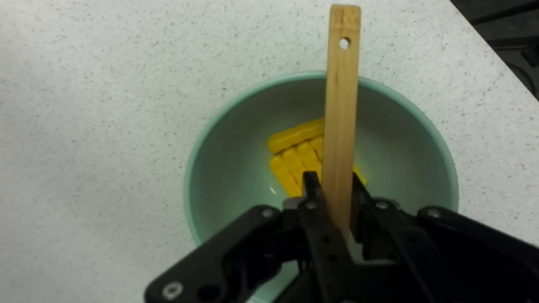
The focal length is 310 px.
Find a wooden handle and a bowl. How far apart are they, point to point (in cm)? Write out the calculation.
Wooden handle: at (345, 15), depth ~ 13.9 cm
Bowl: at (403, 159), depth ~ 20.4 cm
Gap in the image plane ~ 8.5 cm
Depth gap = 20.4 - 13.9 = 6.5 cm
Straight-line distance = sqrt(gap in the image plane**2 + depth gap**2) = sqrt(8.5**2 + 6.5**2) = 10.7 cm
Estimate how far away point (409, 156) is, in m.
0.196
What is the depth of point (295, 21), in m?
0.241
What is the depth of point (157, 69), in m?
0.267
